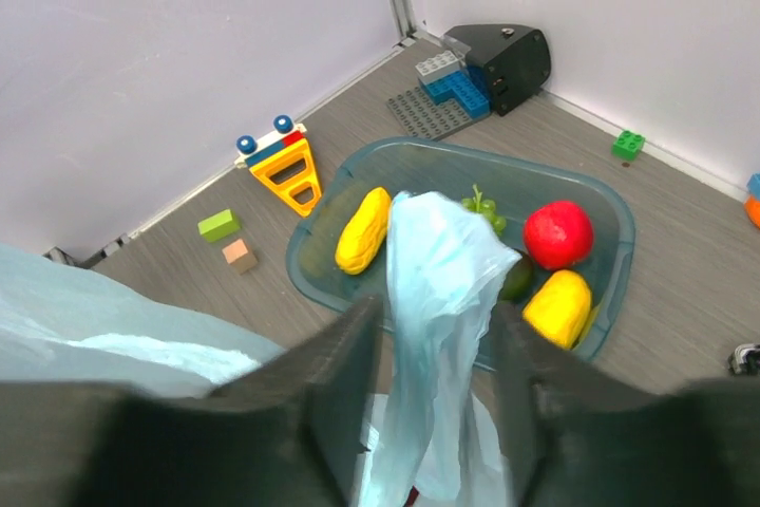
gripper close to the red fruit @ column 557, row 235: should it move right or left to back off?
left
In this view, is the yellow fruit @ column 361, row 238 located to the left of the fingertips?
yes
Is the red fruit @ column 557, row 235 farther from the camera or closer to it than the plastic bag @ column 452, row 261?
farther
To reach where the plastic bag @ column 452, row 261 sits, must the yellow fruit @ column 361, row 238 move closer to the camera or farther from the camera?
closer
